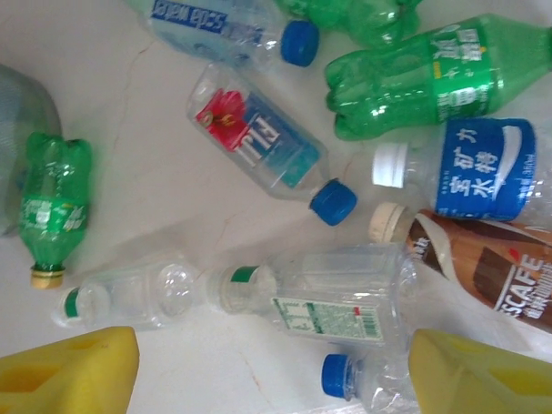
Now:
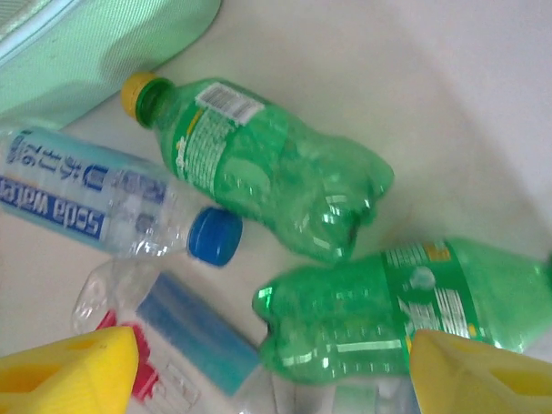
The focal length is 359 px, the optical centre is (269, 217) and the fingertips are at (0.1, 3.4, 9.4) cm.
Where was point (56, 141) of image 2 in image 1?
out of view
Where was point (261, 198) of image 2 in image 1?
[337, 3]
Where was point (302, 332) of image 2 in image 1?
[358, 88]
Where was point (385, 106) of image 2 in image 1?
out of view
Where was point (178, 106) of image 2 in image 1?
out of view
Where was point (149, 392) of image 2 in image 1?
[239, 143]
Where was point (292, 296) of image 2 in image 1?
[353, 63]
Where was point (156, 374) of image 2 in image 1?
[246, 129]
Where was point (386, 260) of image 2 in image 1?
[427, 37]
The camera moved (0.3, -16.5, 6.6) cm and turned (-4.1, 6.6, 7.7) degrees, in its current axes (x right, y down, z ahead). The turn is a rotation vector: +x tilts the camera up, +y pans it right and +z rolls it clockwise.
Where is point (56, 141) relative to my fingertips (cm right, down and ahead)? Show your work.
In image 1: out of view, so can't triangulate
Depth by eye ≈ 20.2 cm
Right of the camera = (x - centre x) × depth / focal length = (56 - 269) × 20.2 / 359 = -12.0 cm
Down from the camera = (y - centre y) × depth / focal length = (141 - 217) × 20.2 / 359 = -4.3 cm
From the fingertips = (right, down, depth) - fingertips = (-12.0, -4.3, 20.2) - (0.1, 3.4, 9.4) = (-12.1, -7.7, 10.8) cm
Between the fingers? no
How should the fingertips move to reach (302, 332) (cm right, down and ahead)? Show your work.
In image 1: (358, 88)
Lens distortion: small
Without the rotation = (358, 88) rotated by (4.1, -6.6, -7.7) degrees = (297, 53)
Shift in y = 53 - 332 = -279 px
Pixels from centre = 53 - 217 = -164 px
Depth = (focal length × move down - pixels from centre × move ahead) / shift = (359 × (-16.5) - (-164) × 6.6) / (-279) = (-5923.5 - (-1082.4)) / (-279) = -4841.1 / (-279) = 17.4 cm
Right of the camera = (x - centre x) × depth / focal length = (302 - 269) × 17.4 / 359 = 1.6 cm
Down from the camera = (y - centre y) × depth / focal length = (332 - 217) × 17.4 / 359 = 5.6 cm
From the fingertips = (right, down, depth) - fingertips = (1.6, 5.6, 17.4) - (0.1, 3.4, 9.4) = (1.5, 2.2, 8.0) cm
Between the fingers? no
